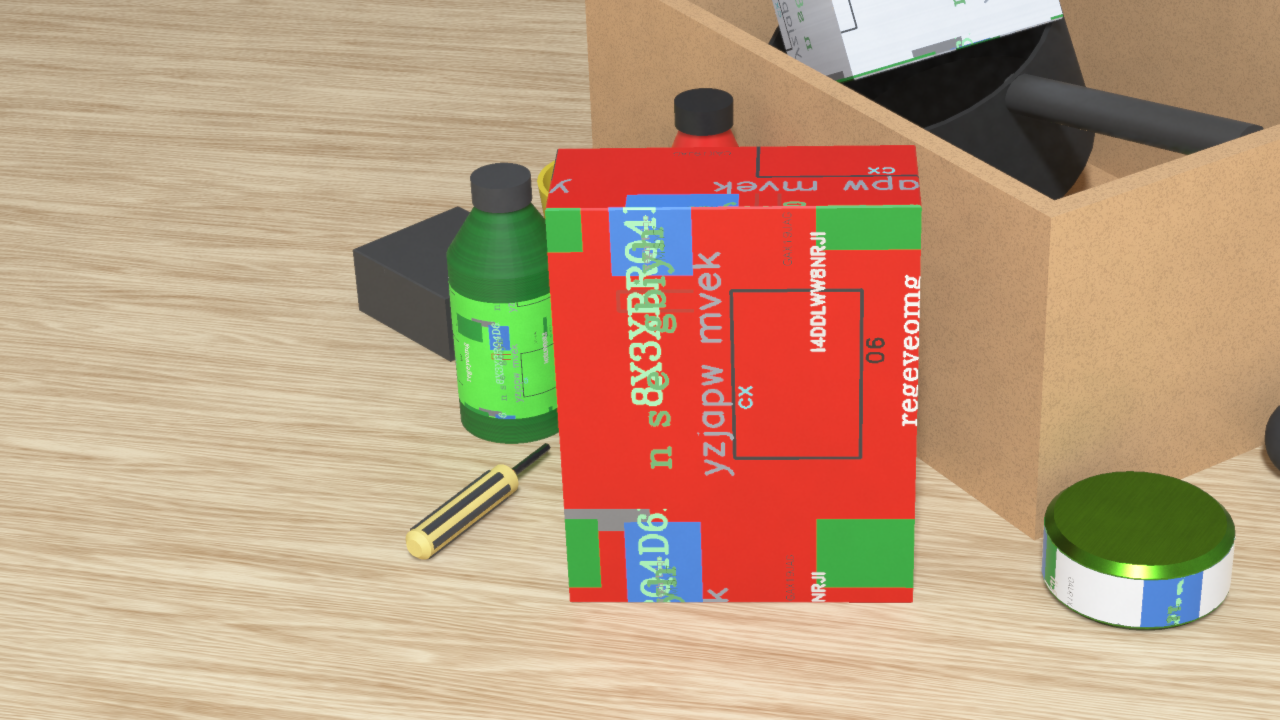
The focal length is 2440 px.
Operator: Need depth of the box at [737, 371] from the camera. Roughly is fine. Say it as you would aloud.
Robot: One hundred five centimetres
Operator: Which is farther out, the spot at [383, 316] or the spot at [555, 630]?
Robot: The spot at [383, 316]
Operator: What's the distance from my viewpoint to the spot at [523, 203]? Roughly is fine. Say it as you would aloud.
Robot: One hundred twenty centimetres
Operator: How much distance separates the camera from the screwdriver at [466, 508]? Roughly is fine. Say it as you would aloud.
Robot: One hundred seventeen centimetres
